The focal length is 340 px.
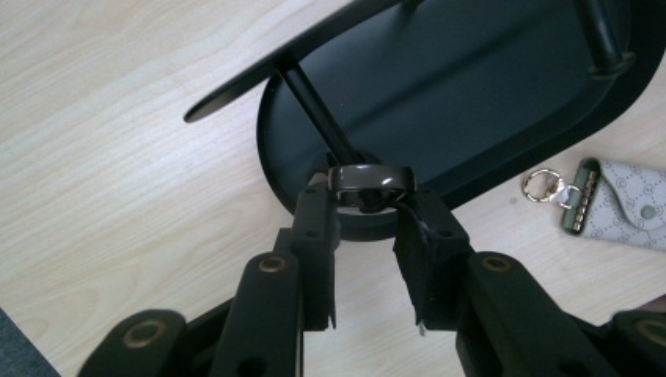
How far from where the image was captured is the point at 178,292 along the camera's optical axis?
0.914 feet

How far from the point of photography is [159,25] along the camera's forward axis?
236mm

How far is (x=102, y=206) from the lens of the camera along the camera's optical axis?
260mm

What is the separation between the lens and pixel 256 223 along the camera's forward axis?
10.61 inches

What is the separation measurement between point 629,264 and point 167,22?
0.424 metres

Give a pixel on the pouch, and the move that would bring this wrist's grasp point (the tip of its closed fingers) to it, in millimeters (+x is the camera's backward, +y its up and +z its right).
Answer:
(625, 203), offset (-143, -4, 213)

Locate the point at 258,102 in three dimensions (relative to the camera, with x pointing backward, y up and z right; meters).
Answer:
(-0.251, 0.063, -0.055)

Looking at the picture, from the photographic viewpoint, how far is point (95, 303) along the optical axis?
0.908ft

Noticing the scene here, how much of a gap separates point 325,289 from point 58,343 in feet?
1.062

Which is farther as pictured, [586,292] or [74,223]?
[586,292]

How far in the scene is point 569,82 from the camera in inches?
10.25

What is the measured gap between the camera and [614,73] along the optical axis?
78mm

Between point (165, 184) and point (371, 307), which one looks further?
point (371, 307)

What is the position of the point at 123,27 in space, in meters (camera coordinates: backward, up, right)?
(-0.235, 0.112, -0.146)

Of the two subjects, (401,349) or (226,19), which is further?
(401,349)

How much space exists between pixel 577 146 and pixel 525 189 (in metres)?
0.054

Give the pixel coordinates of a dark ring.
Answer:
(371, 179)

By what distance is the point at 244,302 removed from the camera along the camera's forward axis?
0.197 feet

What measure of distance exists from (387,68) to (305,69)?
0.060 metres
